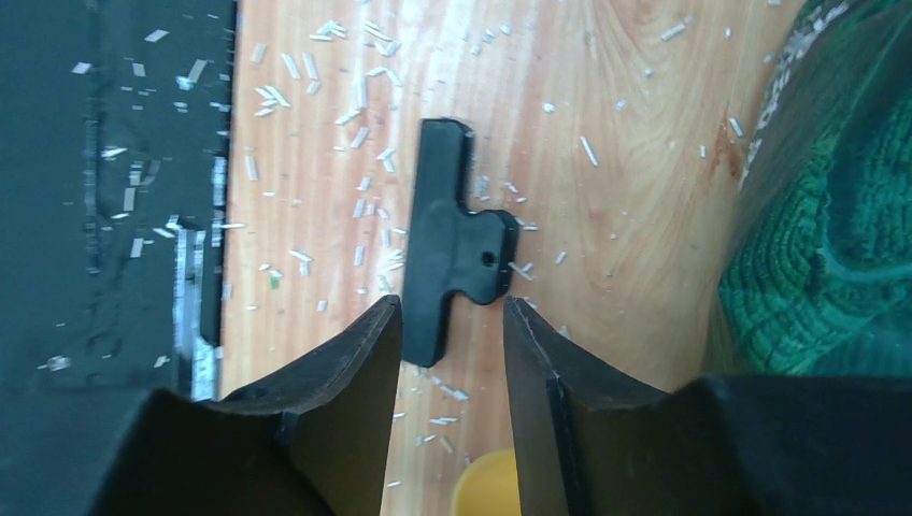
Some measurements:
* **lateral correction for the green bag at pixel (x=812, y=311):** right
